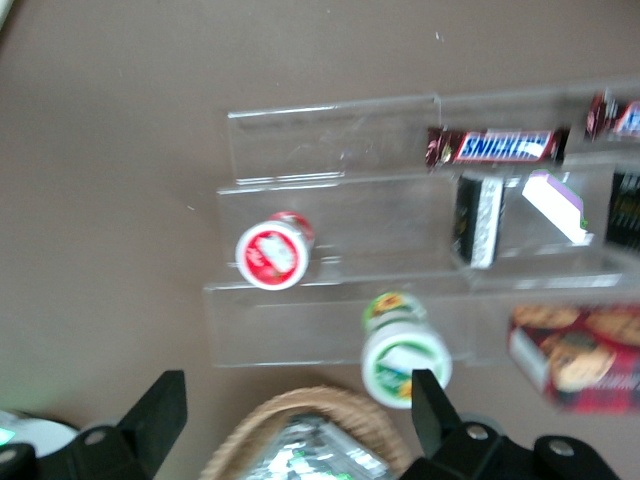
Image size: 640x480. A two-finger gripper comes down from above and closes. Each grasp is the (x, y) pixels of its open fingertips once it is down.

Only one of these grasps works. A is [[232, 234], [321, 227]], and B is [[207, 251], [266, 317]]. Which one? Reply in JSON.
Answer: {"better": "A", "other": "misses"}

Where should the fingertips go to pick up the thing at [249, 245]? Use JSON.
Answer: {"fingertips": [[242, 220], [314, 277]]}

